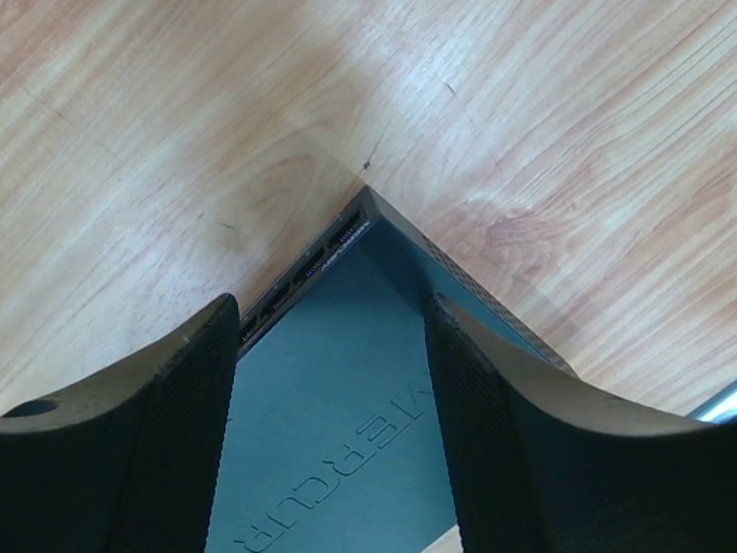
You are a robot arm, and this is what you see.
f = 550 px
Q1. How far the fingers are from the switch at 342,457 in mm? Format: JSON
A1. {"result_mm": 51}

